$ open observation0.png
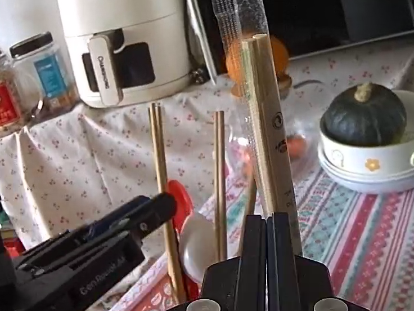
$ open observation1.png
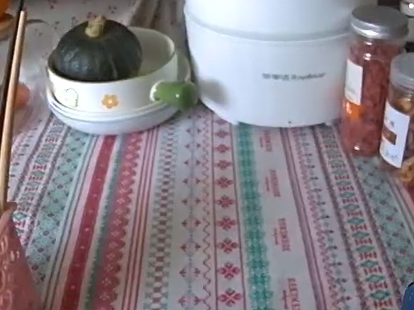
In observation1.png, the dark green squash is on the left.
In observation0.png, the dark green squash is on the right.
